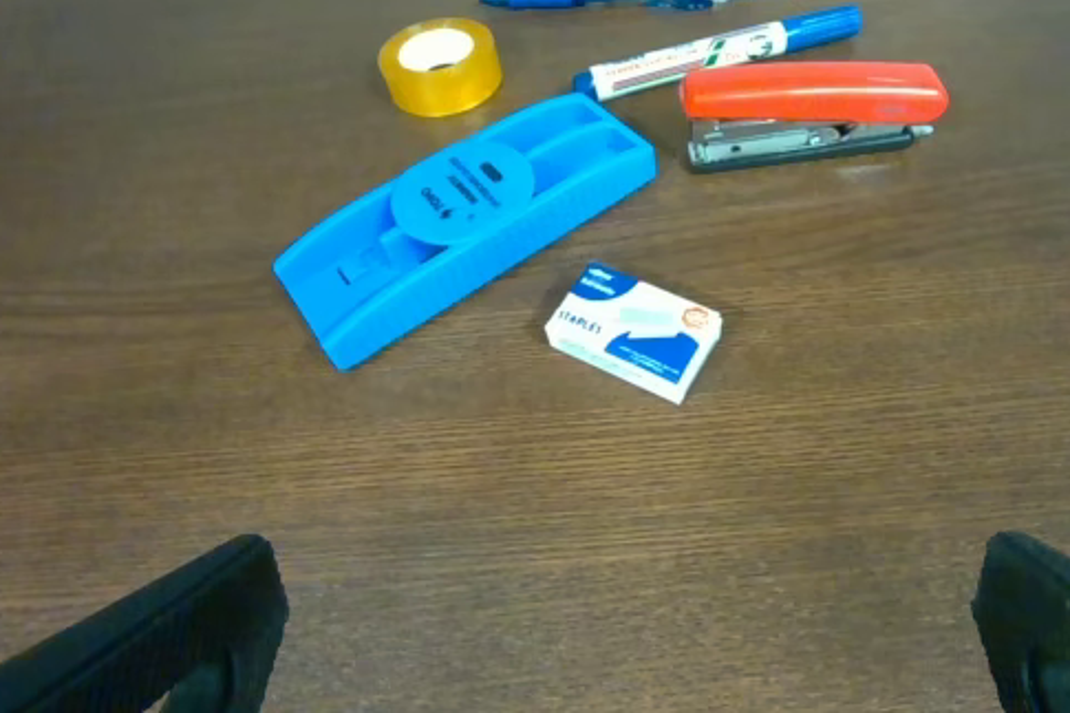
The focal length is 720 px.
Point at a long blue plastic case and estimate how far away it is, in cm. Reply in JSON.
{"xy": [462, 217], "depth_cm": 25.8}
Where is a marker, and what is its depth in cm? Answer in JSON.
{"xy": [718, 51], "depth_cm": 32.5}
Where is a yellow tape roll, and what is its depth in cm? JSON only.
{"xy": [440, 69], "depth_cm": 32.3}
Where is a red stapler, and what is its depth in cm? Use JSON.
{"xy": [817, 107], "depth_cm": 27.3}
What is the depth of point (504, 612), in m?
0.20
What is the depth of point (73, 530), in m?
0.22
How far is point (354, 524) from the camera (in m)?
0.22
